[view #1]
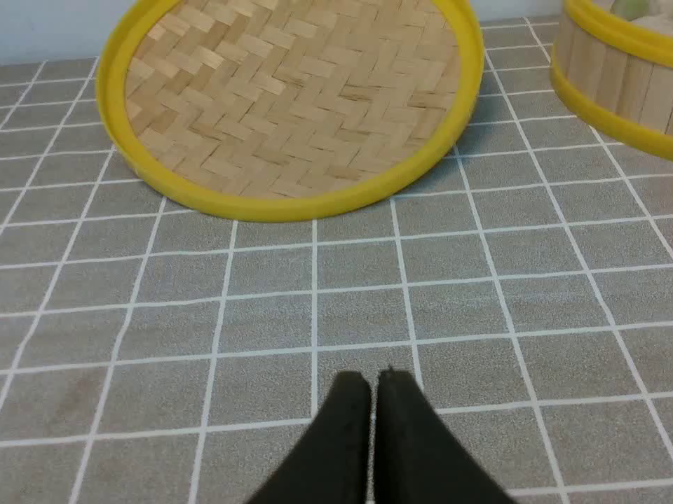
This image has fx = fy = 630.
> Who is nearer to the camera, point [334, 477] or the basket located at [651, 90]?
Point [334, 477].
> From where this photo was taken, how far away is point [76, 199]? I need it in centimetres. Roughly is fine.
41 centimetres.
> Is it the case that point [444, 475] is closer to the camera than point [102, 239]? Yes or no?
Yes.
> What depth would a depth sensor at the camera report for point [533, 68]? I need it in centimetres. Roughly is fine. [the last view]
50 centimetres.
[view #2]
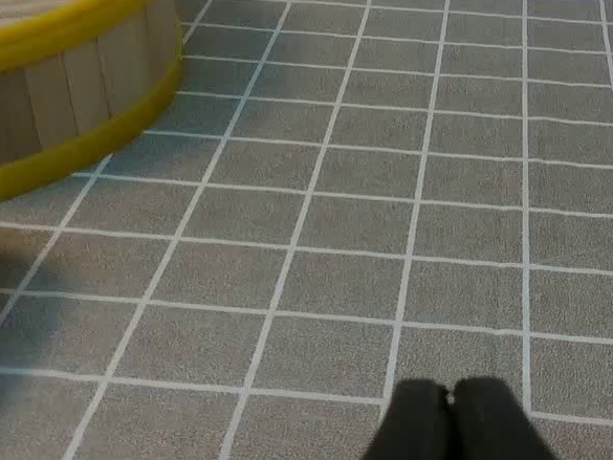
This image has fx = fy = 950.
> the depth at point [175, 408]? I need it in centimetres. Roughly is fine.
32 centimetres.
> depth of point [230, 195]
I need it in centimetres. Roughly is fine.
42 centimetres.
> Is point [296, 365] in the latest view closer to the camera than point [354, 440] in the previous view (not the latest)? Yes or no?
No.
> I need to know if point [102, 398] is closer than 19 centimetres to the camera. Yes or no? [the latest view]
No.
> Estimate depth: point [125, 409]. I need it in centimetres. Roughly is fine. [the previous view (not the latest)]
28 centimetres.
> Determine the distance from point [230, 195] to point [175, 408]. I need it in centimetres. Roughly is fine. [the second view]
12 centimetres.
